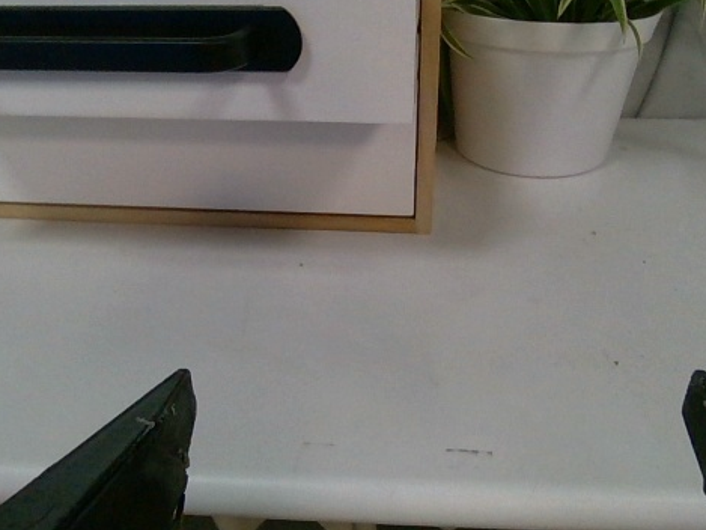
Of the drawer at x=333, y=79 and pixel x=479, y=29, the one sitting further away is pixel x=479, y=29.
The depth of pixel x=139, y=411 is 87 mm.
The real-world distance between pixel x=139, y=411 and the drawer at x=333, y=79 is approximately 234 mm.
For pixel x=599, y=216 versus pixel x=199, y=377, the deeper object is pixel x=599, y=216.
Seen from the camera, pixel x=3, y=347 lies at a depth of 348 mm.
